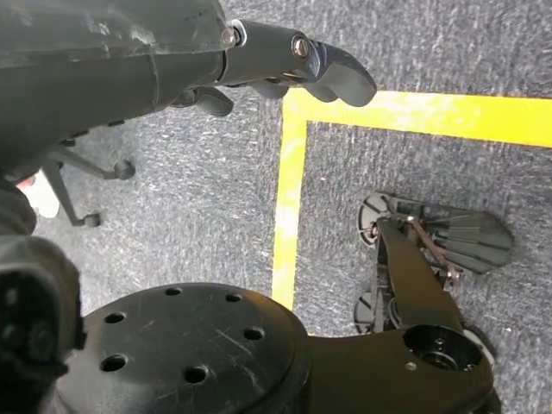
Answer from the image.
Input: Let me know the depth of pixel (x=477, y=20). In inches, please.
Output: 18.9
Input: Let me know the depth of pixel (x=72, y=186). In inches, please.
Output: 54.7
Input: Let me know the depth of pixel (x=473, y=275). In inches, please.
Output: 21.0
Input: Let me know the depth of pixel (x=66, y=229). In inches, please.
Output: 59.5
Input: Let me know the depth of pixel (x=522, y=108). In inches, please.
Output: 18.4
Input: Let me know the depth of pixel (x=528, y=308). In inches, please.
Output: 19.6
